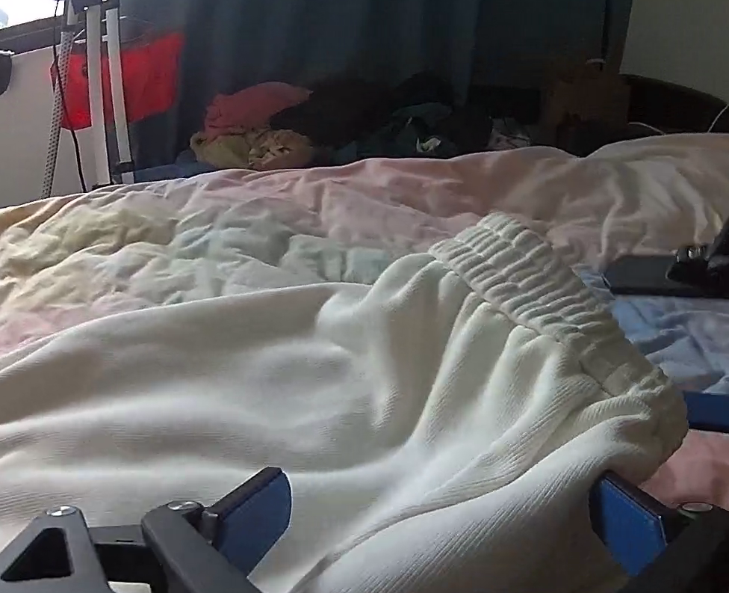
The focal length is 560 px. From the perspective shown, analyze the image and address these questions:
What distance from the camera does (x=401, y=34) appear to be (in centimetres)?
167.8

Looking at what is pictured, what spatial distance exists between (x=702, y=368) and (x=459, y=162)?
1.418 feet

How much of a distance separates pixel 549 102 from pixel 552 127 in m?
0.101

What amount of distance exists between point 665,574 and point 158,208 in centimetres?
62.9

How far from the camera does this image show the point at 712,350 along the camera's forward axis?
39.4 centimetres

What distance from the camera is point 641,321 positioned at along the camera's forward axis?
0.431 m

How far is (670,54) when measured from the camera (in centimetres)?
163.0

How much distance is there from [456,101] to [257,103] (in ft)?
2.231

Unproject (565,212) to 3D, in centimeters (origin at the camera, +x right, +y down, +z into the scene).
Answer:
(24.9, -10.8, 66.4)

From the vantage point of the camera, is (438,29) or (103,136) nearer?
(103,136)

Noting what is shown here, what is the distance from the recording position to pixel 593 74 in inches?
61.06

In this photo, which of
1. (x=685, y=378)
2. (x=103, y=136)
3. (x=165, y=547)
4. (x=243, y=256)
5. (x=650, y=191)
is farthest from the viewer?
(x=103, y=136)

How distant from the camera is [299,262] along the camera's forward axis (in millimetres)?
522

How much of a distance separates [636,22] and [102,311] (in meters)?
2.105

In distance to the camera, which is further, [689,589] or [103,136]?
[103,136]

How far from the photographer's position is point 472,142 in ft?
4.412

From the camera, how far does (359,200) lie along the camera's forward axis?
0.630 meters

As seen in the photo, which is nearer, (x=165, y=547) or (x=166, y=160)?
(x=165, y=547)

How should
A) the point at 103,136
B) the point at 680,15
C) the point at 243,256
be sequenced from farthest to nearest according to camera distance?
the point at 680,15 → the point at 103,136 → the point at 243,256

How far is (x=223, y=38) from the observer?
1.586 meters

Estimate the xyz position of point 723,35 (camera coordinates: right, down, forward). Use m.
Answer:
(1.115, -0.883, 1.382)

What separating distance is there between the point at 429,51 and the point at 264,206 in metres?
1.345

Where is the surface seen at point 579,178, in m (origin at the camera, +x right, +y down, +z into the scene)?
(0.294, -0.169, 0.723)
